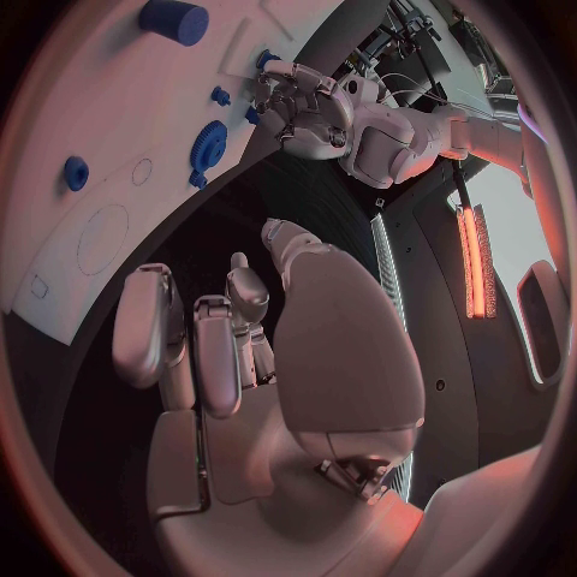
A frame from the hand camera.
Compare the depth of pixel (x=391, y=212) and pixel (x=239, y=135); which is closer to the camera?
pixel (x=239, y=135)

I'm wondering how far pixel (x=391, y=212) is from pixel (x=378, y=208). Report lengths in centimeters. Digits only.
23

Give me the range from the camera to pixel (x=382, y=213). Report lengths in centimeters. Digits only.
234

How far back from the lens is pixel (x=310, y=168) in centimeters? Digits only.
156

